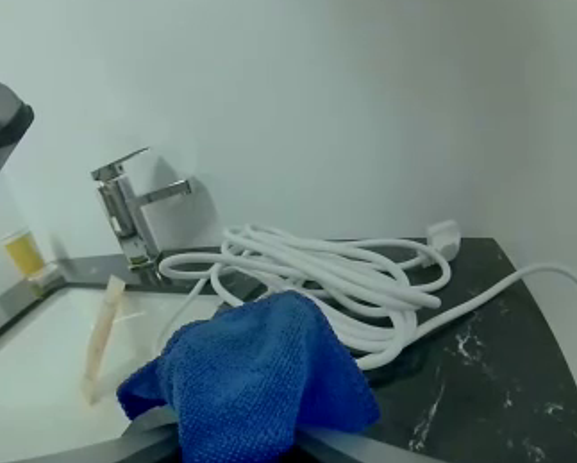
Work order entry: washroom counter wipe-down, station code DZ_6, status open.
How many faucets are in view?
Just one.

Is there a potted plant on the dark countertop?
No, there is no potted plant on the countertop.

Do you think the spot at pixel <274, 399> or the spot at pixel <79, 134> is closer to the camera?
the spot at pixel <274, 399>

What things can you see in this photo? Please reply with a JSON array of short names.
["blue cloth", "coiled white cable", "chrome faucet", "white sink basin", "dark marbled countertop", "pale wall"]

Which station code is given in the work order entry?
The station code is DZ_6.

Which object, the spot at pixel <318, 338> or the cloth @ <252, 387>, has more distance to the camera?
the spot at pixel <318, 338>

